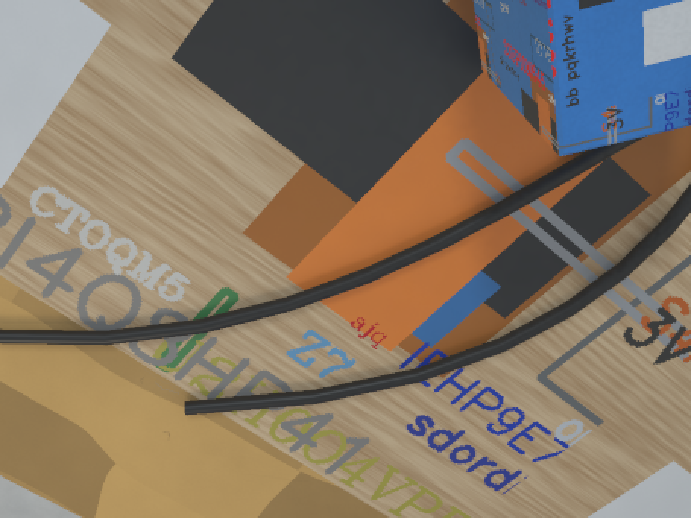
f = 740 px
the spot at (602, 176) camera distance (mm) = 238
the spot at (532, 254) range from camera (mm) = 250
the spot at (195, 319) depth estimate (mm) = 250
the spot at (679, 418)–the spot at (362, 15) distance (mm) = 191
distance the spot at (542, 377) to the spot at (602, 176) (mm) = 78
